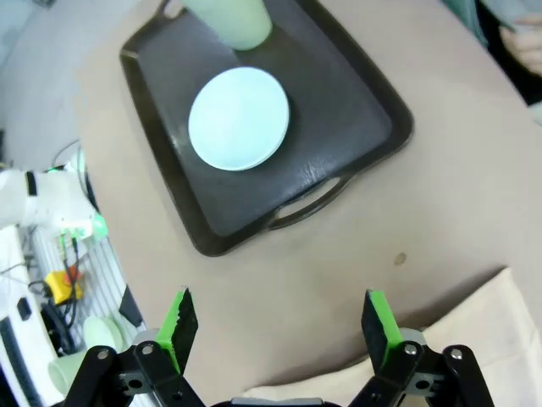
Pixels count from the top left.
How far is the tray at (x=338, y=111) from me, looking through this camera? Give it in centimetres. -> The camera is 33.2 centimetres from the tray at (x=338, y=111).
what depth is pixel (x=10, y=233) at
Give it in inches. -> Looks like 27.8 inches.
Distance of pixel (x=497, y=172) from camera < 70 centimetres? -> Yes.
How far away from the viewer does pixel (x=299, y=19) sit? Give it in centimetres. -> 35.0 centimetres, roughly.
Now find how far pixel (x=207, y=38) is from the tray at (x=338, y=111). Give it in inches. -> The distance is about 8.9 inches.
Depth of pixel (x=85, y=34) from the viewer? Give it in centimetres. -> 177.6 centimetres or so.
